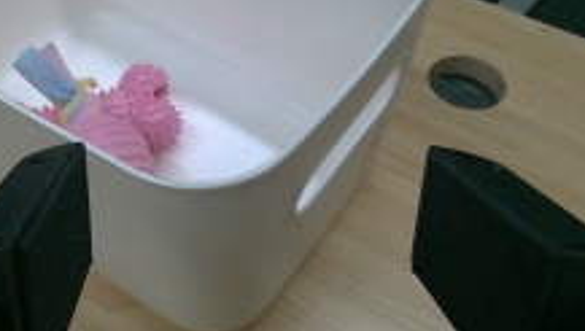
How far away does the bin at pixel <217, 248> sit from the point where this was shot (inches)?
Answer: Roughly 7.8 inches from the viewpoint.
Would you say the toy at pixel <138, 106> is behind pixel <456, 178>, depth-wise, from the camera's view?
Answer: yes
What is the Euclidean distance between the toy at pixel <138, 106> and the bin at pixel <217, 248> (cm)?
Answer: It's about 15.8 centimeters.
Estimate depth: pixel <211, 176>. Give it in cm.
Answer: I'd say 34.3 centimeters.
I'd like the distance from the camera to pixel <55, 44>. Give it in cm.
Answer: Its depth is about 39.7 centimeters.
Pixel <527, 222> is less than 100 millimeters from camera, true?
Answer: yes
